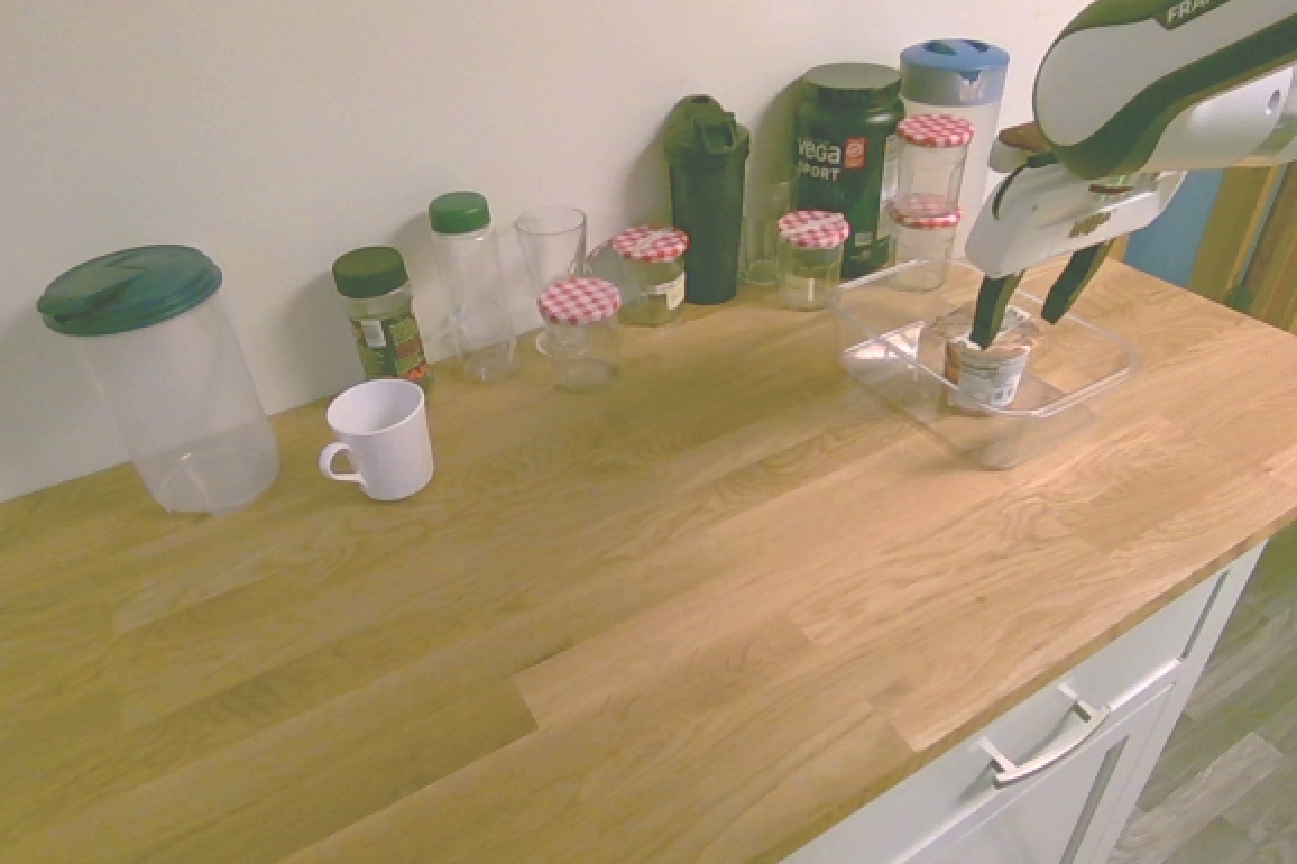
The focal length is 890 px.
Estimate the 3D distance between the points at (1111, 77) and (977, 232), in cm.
19.2
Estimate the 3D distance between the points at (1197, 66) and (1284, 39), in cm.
4.1
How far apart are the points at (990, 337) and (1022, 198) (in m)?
0.154
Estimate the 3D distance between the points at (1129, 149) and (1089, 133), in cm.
2.3
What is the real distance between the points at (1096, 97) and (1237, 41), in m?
0.079
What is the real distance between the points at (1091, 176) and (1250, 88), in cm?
8.7
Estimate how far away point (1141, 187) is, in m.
0.700
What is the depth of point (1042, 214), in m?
0.656
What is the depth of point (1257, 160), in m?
0.533
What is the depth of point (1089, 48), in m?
0.495
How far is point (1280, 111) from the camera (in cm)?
50.0
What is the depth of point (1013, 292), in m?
0.724
